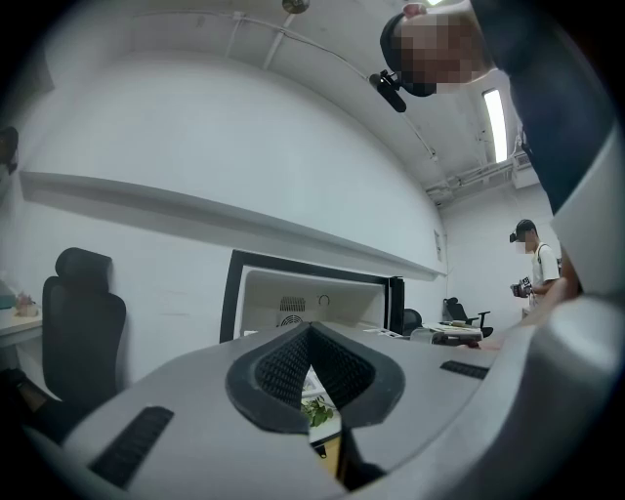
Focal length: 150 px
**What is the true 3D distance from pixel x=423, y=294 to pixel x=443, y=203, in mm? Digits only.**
2450

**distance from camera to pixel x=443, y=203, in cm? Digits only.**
264

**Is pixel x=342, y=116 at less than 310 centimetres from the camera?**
Yes

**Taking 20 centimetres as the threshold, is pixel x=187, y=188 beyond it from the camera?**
Yes

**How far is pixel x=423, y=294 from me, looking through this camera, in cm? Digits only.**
170

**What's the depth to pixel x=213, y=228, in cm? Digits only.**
65

